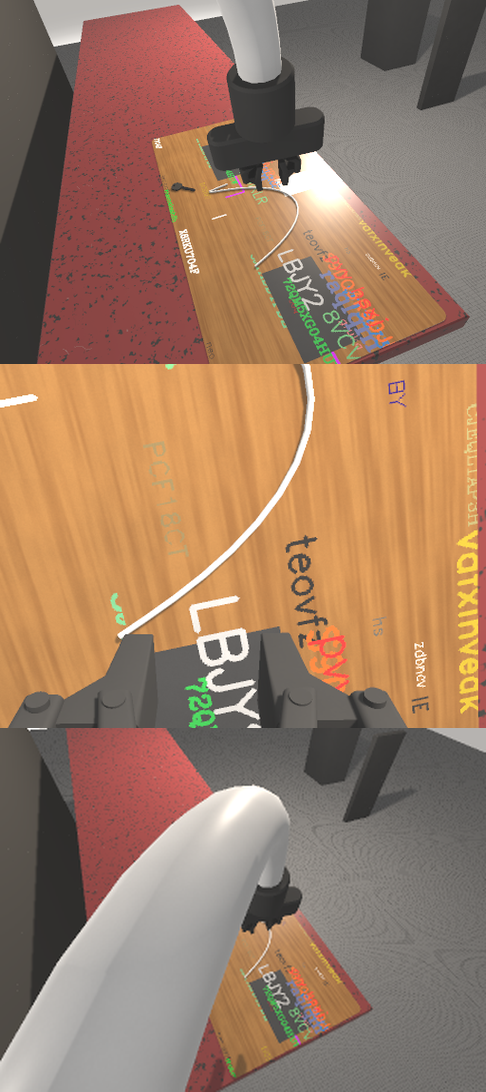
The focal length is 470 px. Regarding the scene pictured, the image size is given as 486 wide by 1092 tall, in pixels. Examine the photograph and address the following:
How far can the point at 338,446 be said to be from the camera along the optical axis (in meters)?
0.228

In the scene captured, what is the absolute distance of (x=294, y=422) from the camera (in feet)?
0.729

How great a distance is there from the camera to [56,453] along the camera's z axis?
21.0 centimetres

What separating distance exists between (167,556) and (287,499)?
0.066m

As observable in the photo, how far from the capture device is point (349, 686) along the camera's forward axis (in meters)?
0.268

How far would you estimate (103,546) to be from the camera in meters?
0.225

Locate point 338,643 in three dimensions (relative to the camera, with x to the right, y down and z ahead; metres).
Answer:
(0.052, 0.054, 0.259)

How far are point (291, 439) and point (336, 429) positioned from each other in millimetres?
22

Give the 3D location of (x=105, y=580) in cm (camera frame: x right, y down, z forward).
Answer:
(-6.9, 1.7, 23.0)

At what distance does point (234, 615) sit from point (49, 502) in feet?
0.353

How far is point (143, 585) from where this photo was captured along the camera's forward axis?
0.767ft

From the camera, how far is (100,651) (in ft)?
0.789

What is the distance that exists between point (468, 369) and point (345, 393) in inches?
2.31

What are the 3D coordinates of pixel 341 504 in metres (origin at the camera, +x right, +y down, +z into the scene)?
(0.049, -0.021, 0.237)

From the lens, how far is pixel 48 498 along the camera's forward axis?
21.5cm

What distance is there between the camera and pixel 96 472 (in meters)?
0.215
